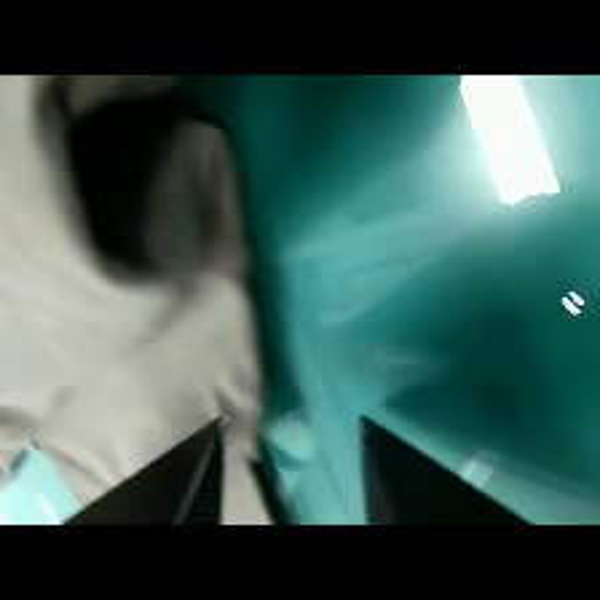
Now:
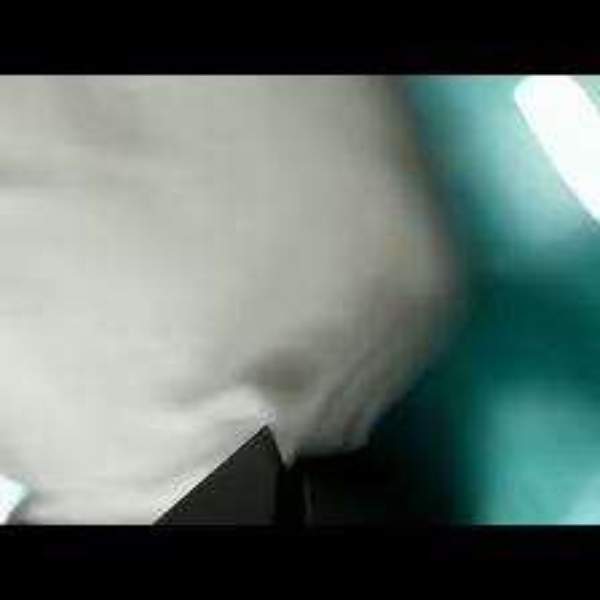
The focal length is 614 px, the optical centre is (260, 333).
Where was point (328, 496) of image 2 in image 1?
on the gripper
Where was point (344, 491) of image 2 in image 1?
on the gripper
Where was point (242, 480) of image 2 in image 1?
on the gripper
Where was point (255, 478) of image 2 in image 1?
on the gripper
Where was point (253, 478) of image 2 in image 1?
on the gripper
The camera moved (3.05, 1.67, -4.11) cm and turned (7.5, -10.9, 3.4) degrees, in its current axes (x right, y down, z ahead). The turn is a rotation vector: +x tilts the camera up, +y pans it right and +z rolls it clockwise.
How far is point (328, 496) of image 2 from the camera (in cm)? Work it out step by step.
Match in image 1: it moves with the camera, so can't triangulate
Estimated depth ≈ 13.9 cm
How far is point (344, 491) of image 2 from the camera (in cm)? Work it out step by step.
Match in image 1: it moves with the camera, so can't triangulate
Estimated depth ≈ 14.0 cm
